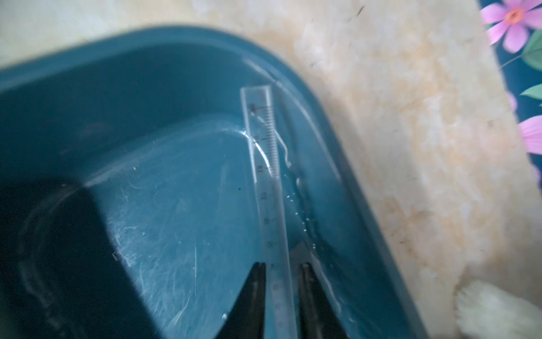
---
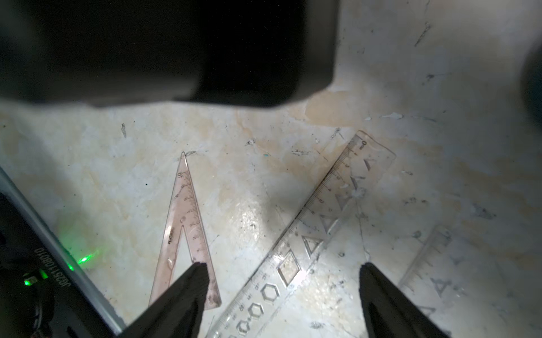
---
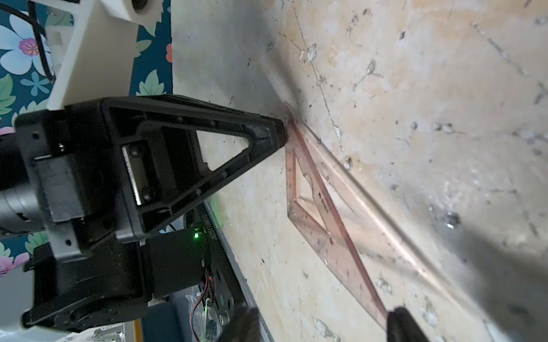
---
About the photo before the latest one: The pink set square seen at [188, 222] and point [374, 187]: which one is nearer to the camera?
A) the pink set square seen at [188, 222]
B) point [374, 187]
B) point [374, 187]
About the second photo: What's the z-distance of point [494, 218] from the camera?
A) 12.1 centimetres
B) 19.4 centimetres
A) 12.1 centimetres
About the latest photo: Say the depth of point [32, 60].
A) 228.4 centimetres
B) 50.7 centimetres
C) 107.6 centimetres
B) 50.7 centimetres
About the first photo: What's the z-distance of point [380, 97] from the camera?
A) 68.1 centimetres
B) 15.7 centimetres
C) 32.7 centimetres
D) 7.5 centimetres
B) 15.7 centimetres
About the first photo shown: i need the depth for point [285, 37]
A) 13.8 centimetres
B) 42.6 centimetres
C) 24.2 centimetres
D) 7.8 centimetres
A) 13.8 centimetres
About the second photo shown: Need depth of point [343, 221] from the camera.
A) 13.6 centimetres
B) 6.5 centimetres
A) 13.6 centimetres
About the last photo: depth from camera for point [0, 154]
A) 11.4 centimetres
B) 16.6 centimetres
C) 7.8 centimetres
B) 16.6 centimetres
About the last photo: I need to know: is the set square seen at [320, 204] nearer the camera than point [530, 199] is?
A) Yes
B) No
B) No
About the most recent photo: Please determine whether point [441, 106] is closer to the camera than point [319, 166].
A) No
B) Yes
B) Yes
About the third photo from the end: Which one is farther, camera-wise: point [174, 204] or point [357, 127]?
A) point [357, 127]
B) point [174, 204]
A) point [357, 127]
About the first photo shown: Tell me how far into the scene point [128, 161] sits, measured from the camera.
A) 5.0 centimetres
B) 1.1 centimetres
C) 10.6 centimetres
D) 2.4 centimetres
C) 10.6 centimetres
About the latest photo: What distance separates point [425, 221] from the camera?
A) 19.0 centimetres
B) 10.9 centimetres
B) 10.9 centimetres
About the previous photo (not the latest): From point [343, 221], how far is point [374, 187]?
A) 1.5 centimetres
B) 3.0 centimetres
B) 3.0 centimetres
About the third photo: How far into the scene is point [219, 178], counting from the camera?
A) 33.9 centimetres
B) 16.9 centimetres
B) 16.9 centimetres
